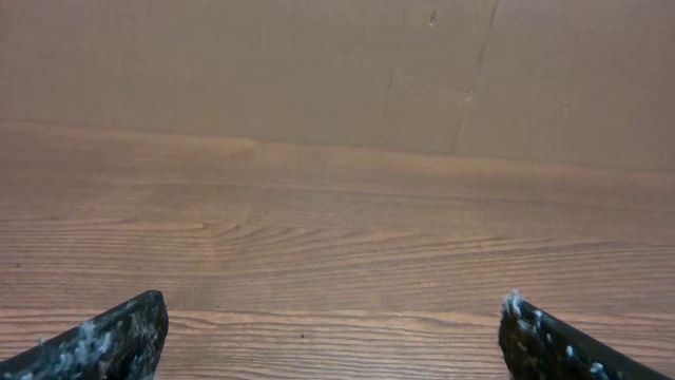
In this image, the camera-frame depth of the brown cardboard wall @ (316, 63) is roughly 55.0 cm.
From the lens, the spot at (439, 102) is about 60.2 cm away.
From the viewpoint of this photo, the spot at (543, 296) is 34.9 cm away.
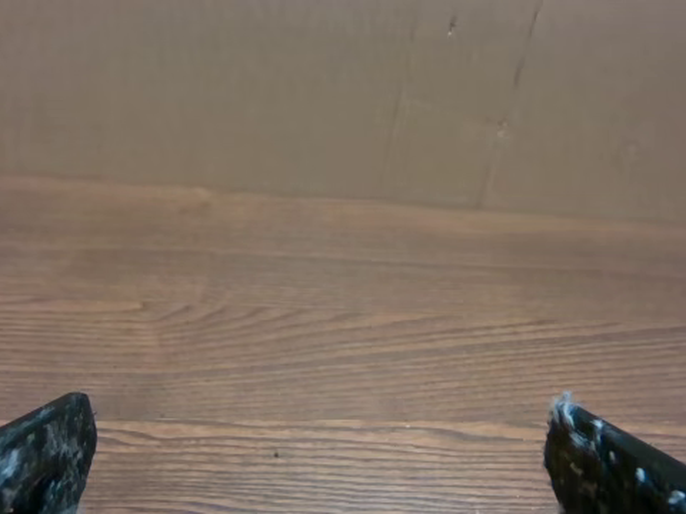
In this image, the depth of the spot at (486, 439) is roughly 30.9 cm.
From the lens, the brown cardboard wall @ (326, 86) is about 55.4 cm away.
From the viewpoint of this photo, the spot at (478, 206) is 66.0 cm away.
